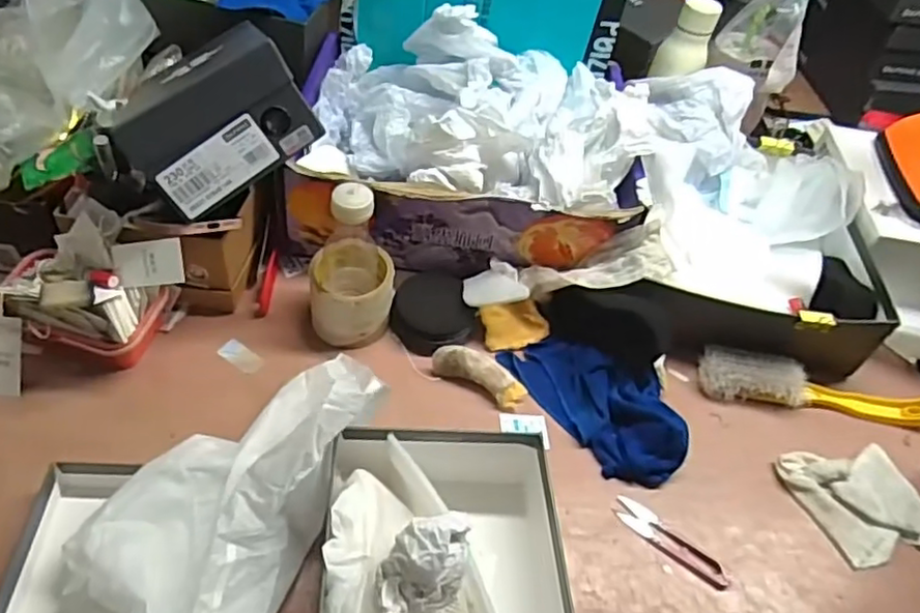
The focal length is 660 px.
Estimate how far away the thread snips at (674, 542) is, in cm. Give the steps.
Edge pixels: (616, 499), (730, 585)
True size ≈ 12.7 cm
Size in pixels = √((730 − 616)² + (585 − 499)²) = 143 px
Depth = focal length × true size / size in pixels = 660 × 12.7 / 143 = 58.6 cm
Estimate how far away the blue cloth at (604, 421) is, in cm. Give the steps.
Edge pixels: (549, 337), (674, 473)
True size ≈ 18.8 cm
Size in pixels = √((674 − 549)² + (473 − 337)²) = 185 px
Depth = focal length × true size / size in pixels = 660 × 18.8 / 185 = 67.1 cm
